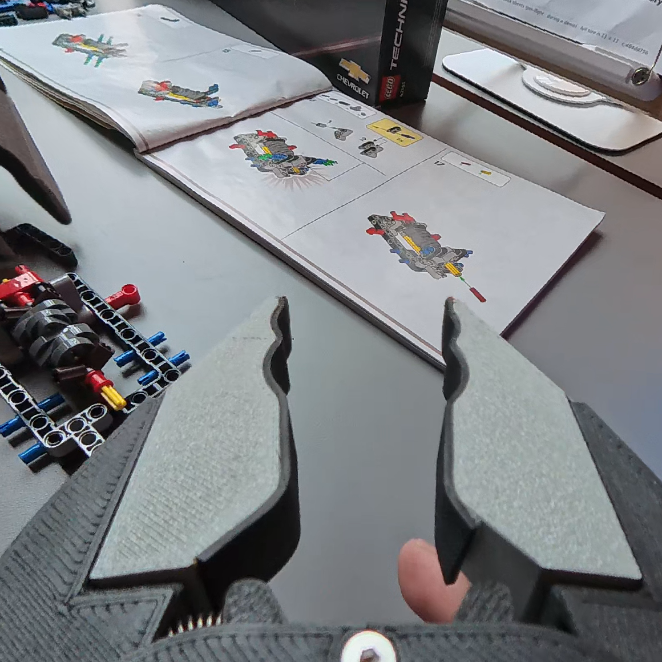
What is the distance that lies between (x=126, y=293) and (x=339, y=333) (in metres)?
0.106

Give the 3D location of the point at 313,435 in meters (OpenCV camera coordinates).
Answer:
(-0.007, 0.046, 0.200)

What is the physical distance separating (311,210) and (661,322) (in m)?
0.225

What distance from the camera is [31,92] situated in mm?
382

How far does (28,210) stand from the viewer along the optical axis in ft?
0.937

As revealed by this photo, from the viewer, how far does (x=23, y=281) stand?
21.2 cm

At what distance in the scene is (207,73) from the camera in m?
0.417

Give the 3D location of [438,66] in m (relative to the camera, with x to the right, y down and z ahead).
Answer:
(0.119, -0.288, 0.504)

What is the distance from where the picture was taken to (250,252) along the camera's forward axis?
0.909 ft

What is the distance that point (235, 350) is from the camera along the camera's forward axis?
0.360 ft

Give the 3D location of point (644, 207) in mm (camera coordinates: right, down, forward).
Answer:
(246, -96, 344)

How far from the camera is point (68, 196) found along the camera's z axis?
299mm

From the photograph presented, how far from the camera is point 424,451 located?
0.196 meters

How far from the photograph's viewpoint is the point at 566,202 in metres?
0.329
